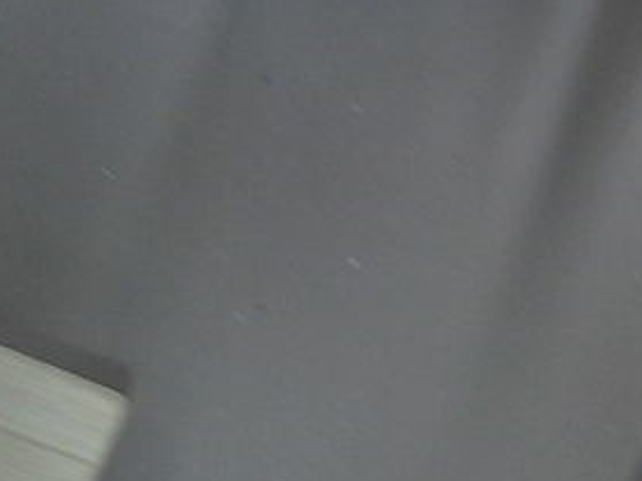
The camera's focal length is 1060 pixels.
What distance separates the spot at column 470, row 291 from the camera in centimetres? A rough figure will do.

~36 centimeters

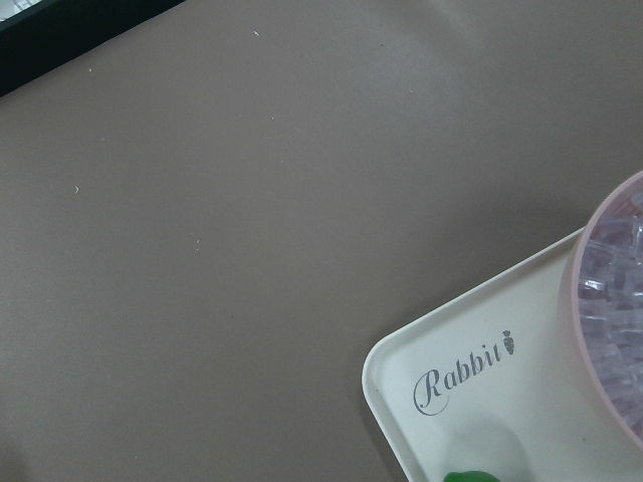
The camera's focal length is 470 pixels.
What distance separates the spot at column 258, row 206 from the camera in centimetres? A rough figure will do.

~38 centimeters

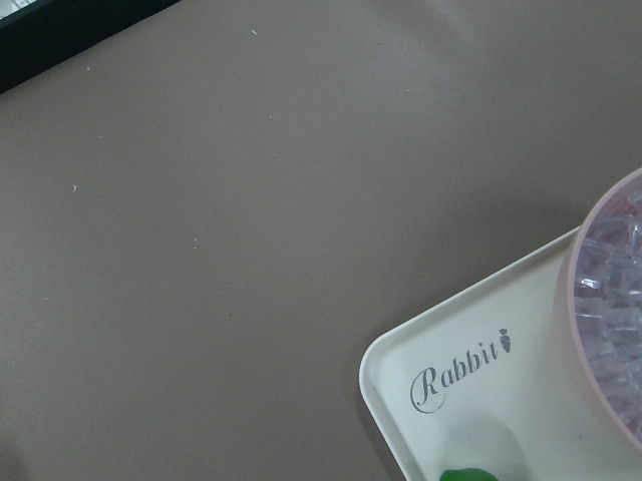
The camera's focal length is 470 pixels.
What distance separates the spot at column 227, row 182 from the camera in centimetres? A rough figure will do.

~39 centimeters

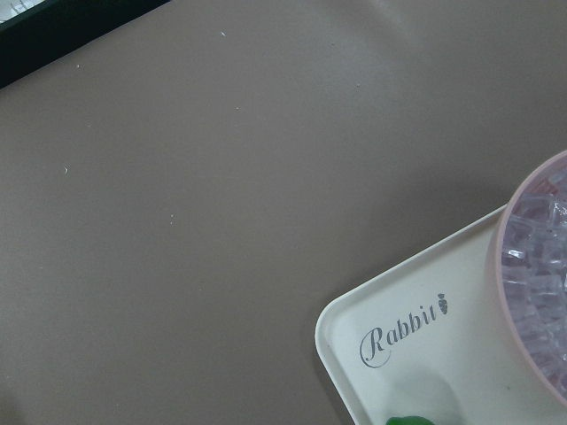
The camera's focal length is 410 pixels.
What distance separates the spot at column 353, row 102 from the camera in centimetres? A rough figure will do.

~41 centimeters

